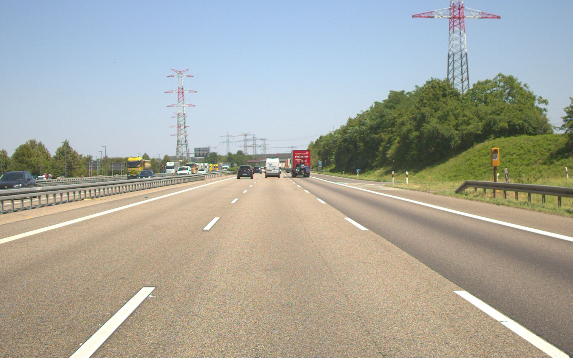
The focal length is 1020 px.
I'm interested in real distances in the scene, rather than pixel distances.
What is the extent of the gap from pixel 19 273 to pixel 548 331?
25.5 ft

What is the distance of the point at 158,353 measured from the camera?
8.20 meters

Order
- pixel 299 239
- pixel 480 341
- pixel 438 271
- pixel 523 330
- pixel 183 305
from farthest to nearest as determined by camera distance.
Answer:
1. pixel 299 239
2. pixel 438 271
3. pixel 183 305
4. pixel 523 330
5. pixel 480 341

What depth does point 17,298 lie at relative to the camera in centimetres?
1164

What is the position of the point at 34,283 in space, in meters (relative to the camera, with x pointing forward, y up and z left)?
(13.02, -1.37, 3.19)

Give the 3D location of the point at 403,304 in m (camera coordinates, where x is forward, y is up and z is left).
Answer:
(11.30, -1.42, -1.31)

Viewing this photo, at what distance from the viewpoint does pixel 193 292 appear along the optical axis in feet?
39.8

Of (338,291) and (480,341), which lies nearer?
(480,341)

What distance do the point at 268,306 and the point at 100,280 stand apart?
339cm

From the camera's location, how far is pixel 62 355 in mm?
8012

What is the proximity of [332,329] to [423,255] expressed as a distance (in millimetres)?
8424

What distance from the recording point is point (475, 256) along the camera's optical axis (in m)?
17.0

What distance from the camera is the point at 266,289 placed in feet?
41.2

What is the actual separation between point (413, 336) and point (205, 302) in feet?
9.31

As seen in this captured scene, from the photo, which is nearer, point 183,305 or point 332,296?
point 183,305

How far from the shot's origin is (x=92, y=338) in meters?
8.98

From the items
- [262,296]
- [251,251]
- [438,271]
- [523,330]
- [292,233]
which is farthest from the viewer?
[292,233]

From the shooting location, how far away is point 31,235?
2139cm

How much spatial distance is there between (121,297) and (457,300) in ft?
12.6

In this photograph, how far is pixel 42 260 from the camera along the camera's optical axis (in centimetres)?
1604

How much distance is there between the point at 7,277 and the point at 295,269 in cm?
409

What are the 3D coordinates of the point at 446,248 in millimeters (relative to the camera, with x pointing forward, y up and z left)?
(18808, -1343, -2970)

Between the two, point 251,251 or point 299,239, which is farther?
point 299,239
